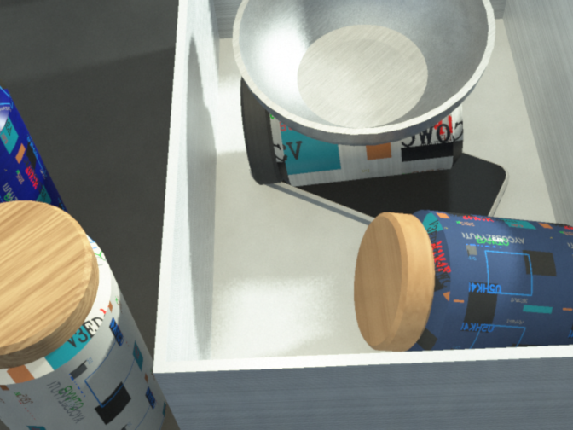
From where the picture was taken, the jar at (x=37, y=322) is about 10.9 in away.
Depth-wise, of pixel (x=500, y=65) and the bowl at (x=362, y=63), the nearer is the bowl at (x=362, y=63).
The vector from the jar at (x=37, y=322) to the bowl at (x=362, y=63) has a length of 8.5 in.
